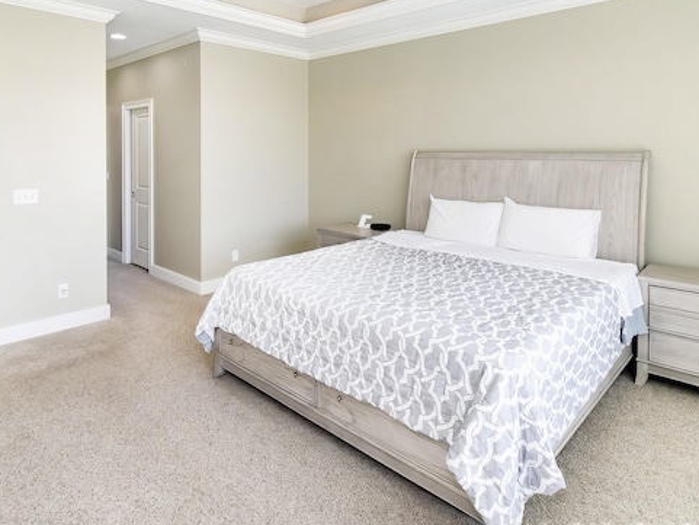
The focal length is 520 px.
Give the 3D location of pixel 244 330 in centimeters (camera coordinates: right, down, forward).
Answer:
(-62, 41, 303)

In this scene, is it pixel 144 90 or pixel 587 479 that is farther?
pixel 144 90

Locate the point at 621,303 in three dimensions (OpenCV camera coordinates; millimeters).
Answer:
(1563, 236, 3009)

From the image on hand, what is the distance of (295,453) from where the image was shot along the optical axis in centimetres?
255

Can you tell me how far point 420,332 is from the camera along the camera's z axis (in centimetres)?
219

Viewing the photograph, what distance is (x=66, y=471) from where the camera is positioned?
2351 millimetres

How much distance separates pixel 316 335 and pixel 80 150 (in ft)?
9.73

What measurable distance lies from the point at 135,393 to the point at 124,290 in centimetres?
267

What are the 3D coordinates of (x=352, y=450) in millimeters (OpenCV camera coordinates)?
(13, 950, 2595)

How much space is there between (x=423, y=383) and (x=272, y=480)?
0.86 metres

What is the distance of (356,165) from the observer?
18.5 feet

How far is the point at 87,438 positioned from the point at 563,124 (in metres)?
3.90

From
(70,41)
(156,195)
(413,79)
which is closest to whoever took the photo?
(70,41)

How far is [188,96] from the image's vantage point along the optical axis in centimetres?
526

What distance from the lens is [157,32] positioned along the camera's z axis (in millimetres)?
5002

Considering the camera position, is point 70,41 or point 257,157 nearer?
point 70,41

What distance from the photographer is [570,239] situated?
371 centimetres

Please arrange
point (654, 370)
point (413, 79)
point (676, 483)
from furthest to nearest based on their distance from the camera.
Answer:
point (413, 79), point (654, 370), point (676, 483)

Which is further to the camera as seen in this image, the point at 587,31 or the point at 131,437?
the point at 587,31

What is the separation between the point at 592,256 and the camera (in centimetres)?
371

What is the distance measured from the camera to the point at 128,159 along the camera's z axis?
6573 mm

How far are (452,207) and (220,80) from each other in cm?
269

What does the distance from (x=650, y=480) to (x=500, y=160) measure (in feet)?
8.81
